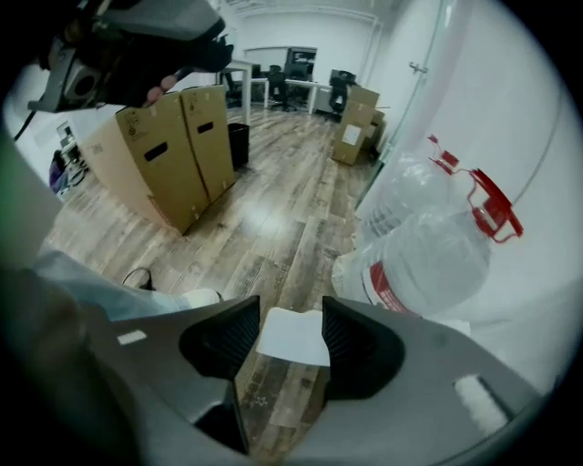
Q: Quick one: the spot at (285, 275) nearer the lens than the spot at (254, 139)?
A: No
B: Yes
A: B
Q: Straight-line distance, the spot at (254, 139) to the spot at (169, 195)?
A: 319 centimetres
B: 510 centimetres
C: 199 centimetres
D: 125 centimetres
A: D
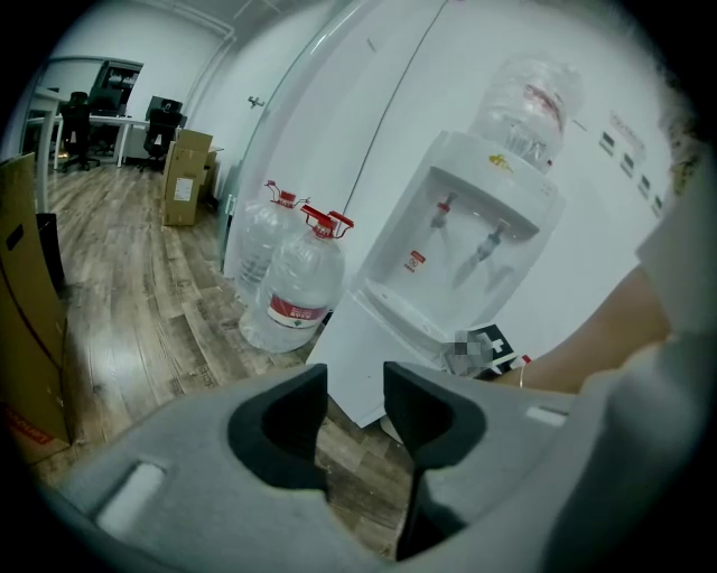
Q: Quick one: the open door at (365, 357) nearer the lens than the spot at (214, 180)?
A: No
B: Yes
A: B
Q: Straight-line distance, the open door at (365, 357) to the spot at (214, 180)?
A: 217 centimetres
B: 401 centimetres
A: A
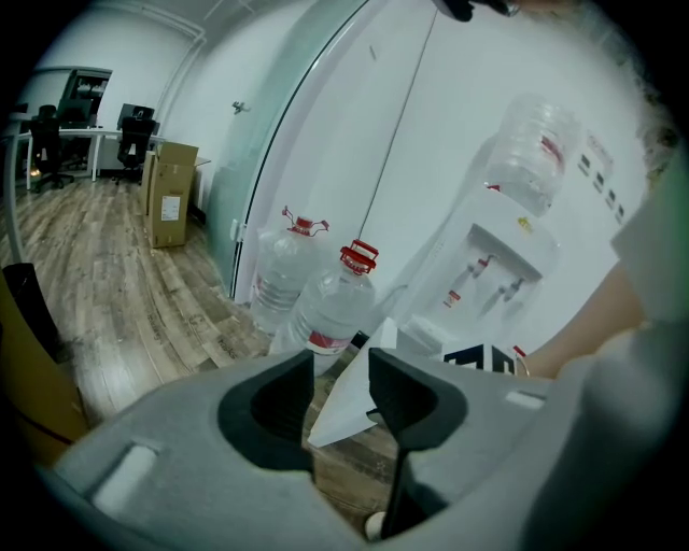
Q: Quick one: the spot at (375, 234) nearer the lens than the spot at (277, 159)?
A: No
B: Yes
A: A
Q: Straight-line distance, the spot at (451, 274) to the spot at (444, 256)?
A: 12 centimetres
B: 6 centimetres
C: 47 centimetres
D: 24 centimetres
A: B
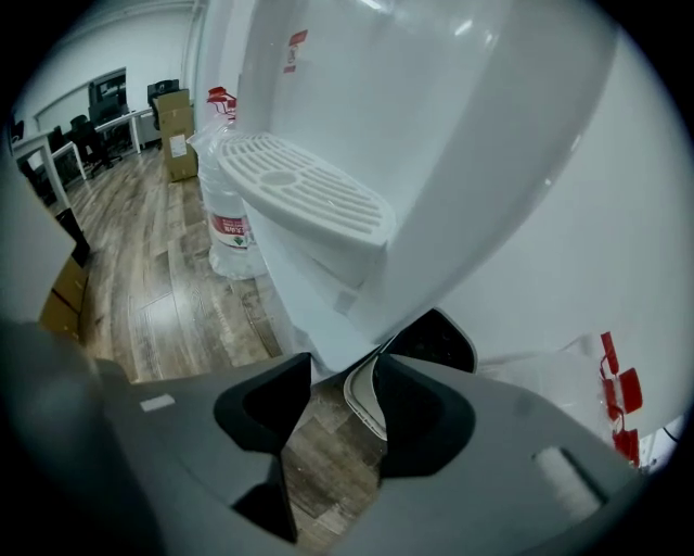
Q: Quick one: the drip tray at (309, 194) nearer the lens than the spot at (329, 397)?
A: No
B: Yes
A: B
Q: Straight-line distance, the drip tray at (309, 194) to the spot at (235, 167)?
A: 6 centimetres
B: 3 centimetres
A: A
